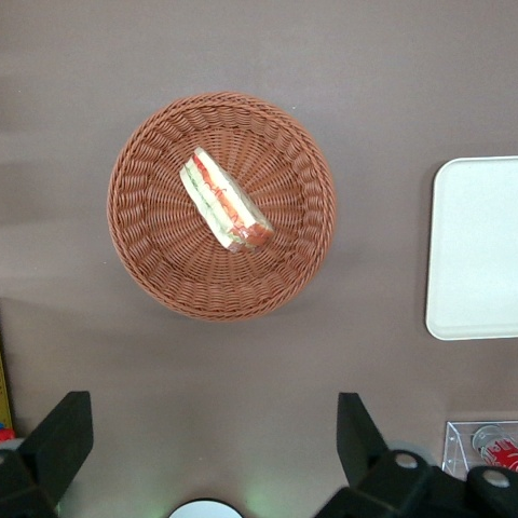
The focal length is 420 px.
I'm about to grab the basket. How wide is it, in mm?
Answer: Just about 288 mm.
